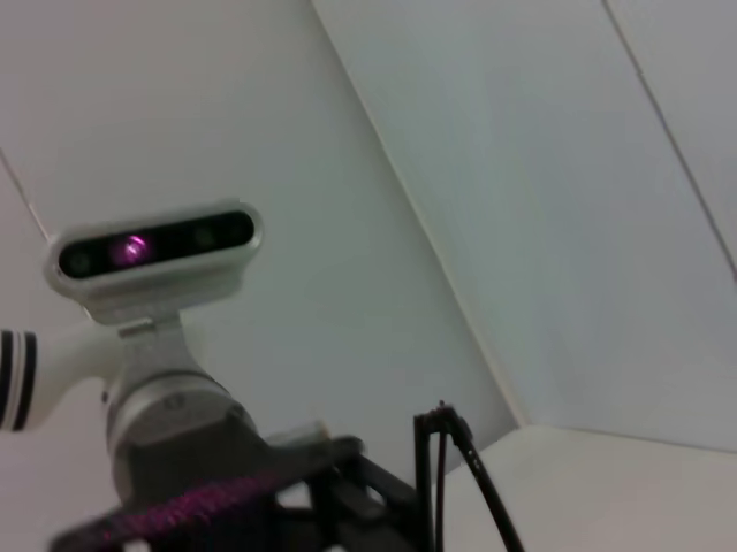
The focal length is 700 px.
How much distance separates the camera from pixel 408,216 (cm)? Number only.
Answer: 81.7
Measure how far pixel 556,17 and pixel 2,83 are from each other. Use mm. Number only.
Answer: 507
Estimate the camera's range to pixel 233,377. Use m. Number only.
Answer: 0.741
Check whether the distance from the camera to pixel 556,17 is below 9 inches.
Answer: No.
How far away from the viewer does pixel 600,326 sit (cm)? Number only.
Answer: 62.6
